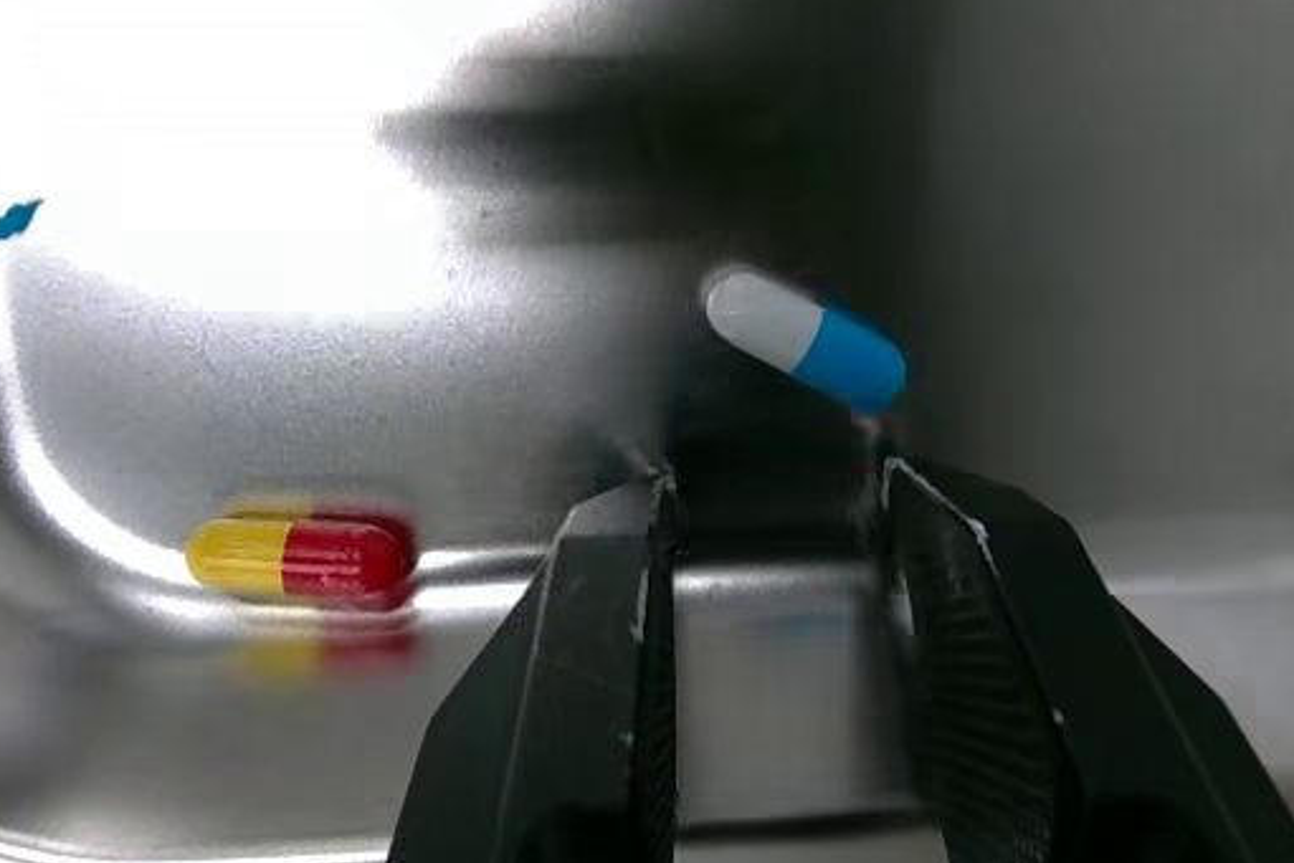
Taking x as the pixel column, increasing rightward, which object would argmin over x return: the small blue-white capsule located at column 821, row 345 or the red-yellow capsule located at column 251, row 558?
The red-yellow capsule
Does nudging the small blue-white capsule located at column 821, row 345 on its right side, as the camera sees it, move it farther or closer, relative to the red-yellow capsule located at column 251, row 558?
Closer
